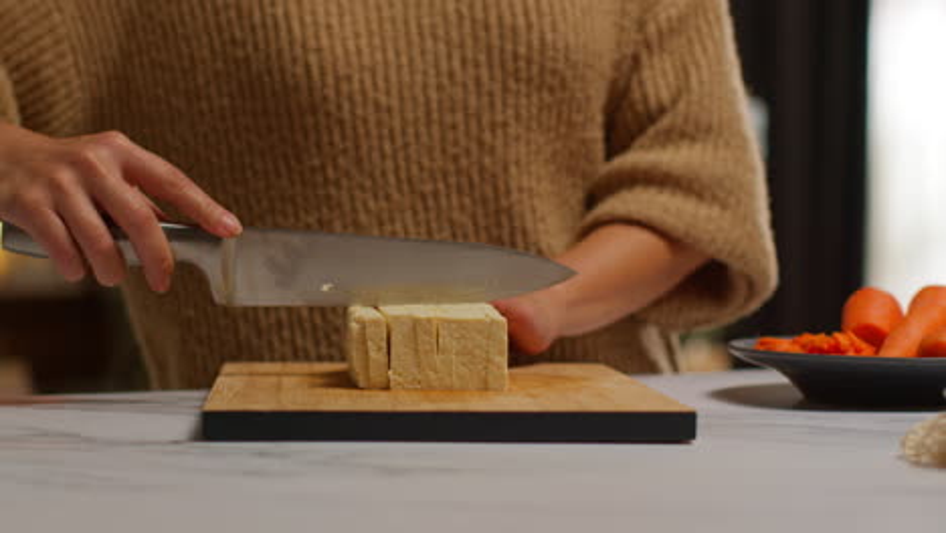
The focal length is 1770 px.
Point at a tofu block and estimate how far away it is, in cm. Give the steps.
Location: (427, 346)
Endpoints: (348, 344), (506, 350)
Apparent size = sqrt((506 - 348)^2 + (350 - 344)^2) = 158 px
Real size ≈ 9.8 cm
Depth = focal length * real size / apparent size = 1770 * 9.8 / 158 = 109.8 cm
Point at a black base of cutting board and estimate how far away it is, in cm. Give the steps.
Location: (441, 412)
Endpoints: (207, 404), (692, 412)
Apparent size = sqrt((692 - 207)^2 + (412 - 404)^2) = 485 px
Real size ≈ 28.3 cm
Depth = focal length * real size / apparent size = 1770 * 28.3 / 485 = 103.3 cm
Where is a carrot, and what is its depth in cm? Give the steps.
Location: (872, 315)
Endpoints: (841, 320), (902, 309)
Apparent size = sqrt((902 - 841)^2 + (320 - 309)^2) = 62 px
Real size ≈ 4.3 cm
Depth = focal length * real size / apparent size = 1770 * 4.3 / 62 = 122.8 cm
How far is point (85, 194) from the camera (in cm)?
110.2
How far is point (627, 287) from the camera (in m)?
1.386
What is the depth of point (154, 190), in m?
1.108
